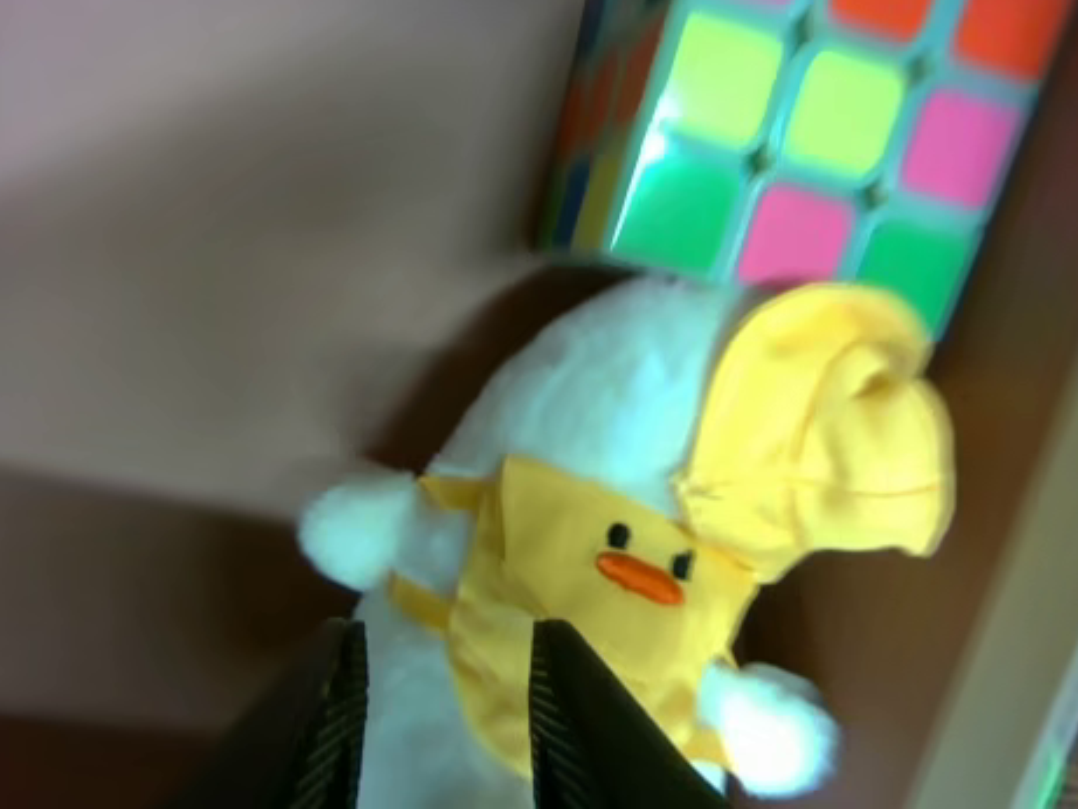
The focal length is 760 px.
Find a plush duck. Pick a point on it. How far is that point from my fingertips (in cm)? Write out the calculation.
Where the fingertips would meet: at (431, 663), depth ≈ 9.5 cm
Plush duck: at (702, 438), depth ≈ 11.2 cm
Forward = object depth - fingertip depth = 11.2 - 9.5 = 1.7 cm
Right of the fingertips ≈ 4.0 cm
Down from the fingertips ≈ -2.7 cm
Straight-line distance = √(forward² + right² + down²) = √(1.7² + 4.0² + (-2.7)²) = 5.1 cm
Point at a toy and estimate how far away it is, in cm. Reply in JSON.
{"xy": [800, 99], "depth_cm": 11.0}
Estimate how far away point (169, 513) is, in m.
0.174
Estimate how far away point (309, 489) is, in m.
0.176
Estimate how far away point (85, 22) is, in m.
0.150
